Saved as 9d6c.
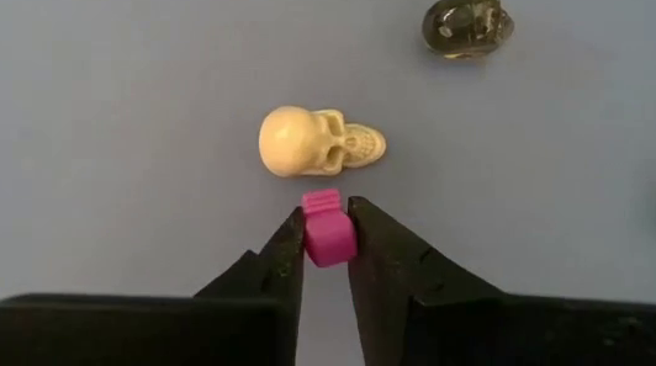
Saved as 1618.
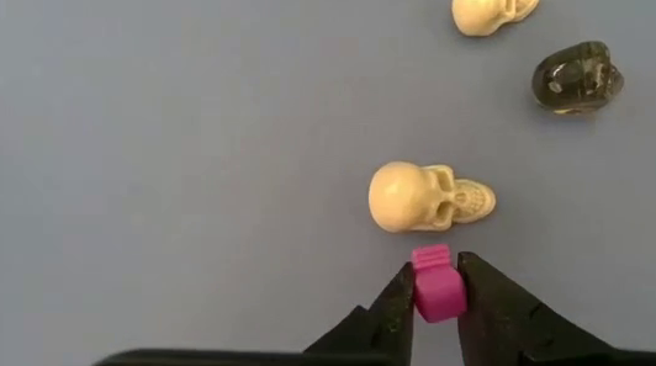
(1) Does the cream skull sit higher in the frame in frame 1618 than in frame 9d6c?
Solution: No.
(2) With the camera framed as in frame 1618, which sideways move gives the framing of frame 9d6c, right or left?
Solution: Right.
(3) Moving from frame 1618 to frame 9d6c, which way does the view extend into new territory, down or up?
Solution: Down.
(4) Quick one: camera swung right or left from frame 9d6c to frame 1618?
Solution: Left.
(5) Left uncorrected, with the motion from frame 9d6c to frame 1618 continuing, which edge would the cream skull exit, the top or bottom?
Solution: Bottom.
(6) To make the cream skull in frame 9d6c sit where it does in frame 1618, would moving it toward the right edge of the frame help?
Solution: Yes.
